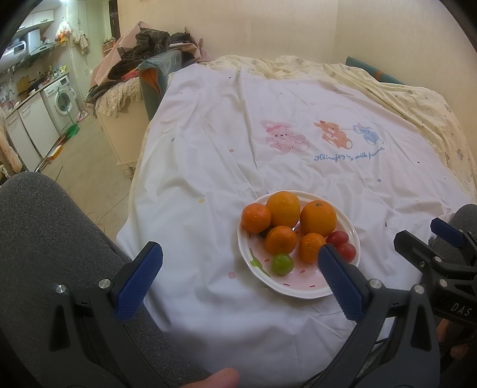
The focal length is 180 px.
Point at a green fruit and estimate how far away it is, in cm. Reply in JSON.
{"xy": [282, 263], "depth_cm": 22.5}
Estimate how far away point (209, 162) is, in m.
0.371
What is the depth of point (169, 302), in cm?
18.8
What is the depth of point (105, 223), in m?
0.830
